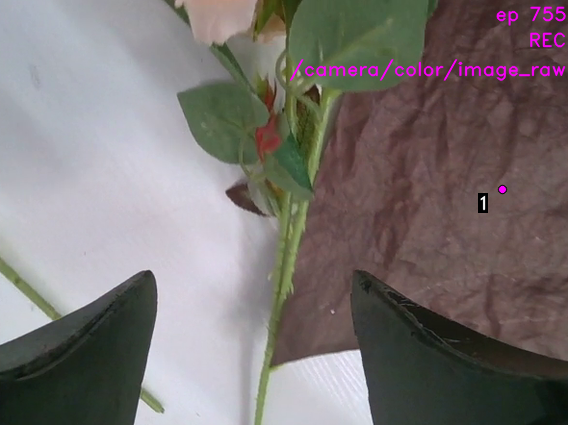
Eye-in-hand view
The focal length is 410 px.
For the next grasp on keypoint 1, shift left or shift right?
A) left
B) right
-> B
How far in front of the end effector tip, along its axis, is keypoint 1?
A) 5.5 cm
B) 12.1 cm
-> A
